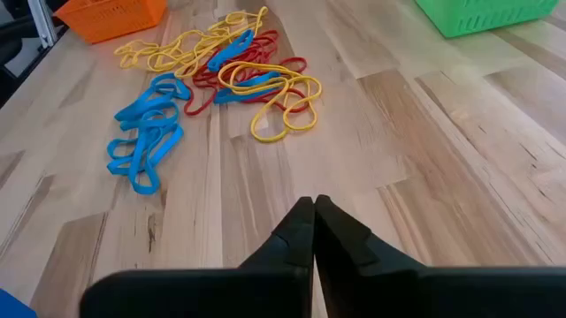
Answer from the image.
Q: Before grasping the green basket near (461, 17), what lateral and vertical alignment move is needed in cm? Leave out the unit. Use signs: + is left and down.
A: -14.2, -8.5
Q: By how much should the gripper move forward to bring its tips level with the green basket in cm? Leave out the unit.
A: 18.5
